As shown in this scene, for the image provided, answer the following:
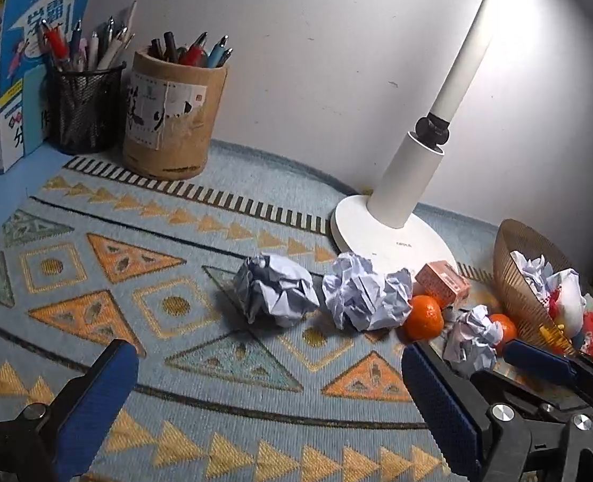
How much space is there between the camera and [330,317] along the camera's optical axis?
0.817 feet

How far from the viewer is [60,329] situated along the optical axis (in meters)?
0.16

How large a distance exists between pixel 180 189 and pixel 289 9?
22.6 cm

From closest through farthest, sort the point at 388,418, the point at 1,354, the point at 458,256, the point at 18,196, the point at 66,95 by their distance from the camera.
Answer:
1. the point at 1,354
2. the point at 388,418
3. the point at 18,196
4. the point at 66,95
5. the point at 458,256

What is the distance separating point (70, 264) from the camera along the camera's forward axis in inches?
7.72

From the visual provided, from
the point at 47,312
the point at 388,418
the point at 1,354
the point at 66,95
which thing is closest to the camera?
the point at 1,354

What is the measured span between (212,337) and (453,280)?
0.21 meters

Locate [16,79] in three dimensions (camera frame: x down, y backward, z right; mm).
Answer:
(-159, -196, -261)

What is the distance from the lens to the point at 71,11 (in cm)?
22.7

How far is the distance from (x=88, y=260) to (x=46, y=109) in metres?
0.22

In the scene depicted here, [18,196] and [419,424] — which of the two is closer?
[419,424]

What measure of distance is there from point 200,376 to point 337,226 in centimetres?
19.6

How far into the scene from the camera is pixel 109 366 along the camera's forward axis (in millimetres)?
82

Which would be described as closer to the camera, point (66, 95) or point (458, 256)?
point (66, 95)

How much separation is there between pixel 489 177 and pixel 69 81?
53.6 cm

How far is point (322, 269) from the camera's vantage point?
0.943ft

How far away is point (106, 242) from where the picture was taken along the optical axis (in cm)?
22.4

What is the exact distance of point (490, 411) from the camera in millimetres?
66

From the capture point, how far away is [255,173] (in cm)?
37.3

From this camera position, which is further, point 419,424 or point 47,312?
point 419,424

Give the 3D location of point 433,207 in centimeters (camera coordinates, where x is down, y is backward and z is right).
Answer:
(-4.8, -43.5, 19.4)

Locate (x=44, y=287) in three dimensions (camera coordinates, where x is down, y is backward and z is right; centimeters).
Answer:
(3.1, -17.4, -17.1)

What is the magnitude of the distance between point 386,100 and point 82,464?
401 mm
